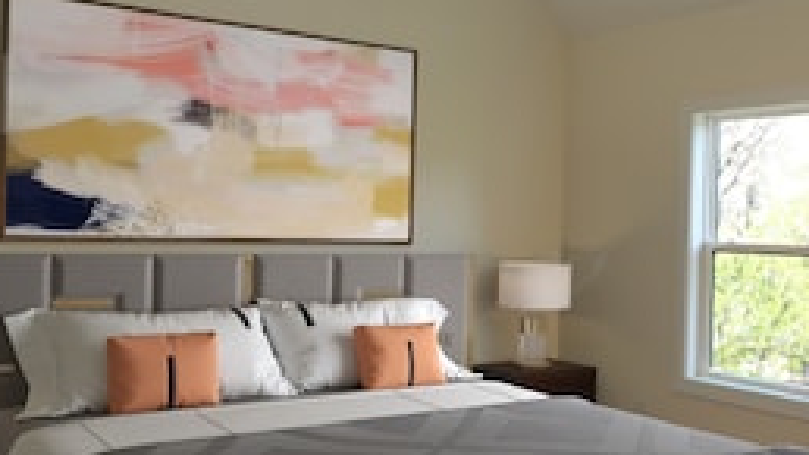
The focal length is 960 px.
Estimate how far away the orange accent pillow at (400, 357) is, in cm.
407.0
